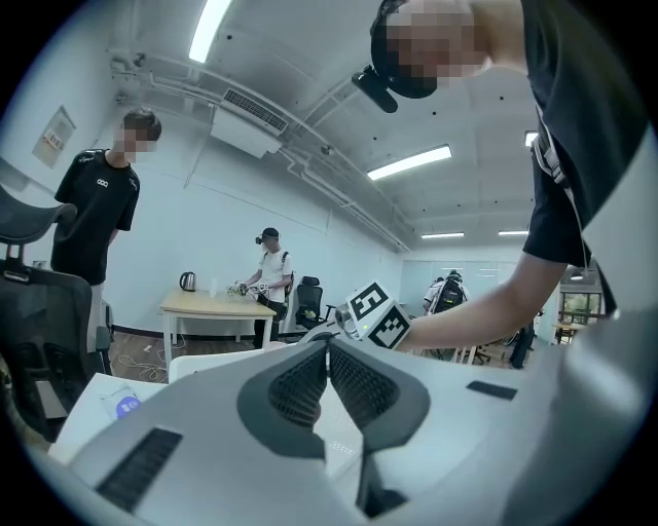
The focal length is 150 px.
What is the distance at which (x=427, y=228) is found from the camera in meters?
5.217

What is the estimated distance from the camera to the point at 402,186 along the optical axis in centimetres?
356.3

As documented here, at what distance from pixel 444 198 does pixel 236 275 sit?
207.22 inches

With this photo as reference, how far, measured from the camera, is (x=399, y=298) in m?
5.532

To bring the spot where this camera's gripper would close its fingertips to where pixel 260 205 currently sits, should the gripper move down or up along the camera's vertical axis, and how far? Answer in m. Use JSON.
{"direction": "up", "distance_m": 1.022}

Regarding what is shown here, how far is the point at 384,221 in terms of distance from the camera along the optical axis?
4.588 metres

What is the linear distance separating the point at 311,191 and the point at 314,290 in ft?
6.759

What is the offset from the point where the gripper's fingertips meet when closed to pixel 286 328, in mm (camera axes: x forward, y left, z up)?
(2688, 804, -1199)

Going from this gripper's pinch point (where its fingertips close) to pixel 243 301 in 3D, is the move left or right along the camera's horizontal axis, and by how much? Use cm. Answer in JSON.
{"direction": "left", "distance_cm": 102.4}

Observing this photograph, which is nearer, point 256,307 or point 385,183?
point 256,307

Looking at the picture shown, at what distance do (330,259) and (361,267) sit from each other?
3.938 feet

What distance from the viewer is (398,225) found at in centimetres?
519.7

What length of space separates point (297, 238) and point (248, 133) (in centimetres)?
193.1

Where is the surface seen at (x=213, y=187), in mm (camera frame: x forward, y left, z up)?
(1881, 1714, 1137)

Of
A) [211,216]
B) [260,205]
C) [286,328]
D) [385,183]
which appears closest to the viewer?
[211,216]

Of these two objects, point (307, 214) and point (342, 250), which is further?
point (342, 250)

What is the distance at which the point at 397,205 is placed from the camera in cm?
453.7

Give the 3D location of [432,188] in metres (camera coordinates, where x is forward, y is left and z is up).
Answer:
(3.333, -2.687, 1.927)

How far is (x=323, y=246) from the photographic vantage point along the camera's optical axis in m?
3.369

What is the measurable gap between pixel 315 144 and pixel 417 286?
5371 mm

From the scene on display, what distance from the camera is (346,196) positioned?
290.9cm

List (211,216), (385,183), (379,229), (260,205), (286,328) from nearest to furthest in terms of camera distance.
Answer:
(211,216)
(260,205)
(286,328)
(385,183)
(379,229)

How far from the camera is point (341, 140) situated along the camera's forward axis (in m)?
2.471

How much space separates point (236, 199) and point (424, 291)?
19.534 feet

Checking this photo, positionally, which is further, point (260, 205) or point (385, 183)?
point (385, 183)

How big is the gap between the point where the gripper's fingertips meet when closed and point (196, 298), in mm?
1869

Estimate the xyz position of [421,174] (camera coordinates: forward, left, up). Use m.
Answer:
(2.953, -2.127, 2.040)
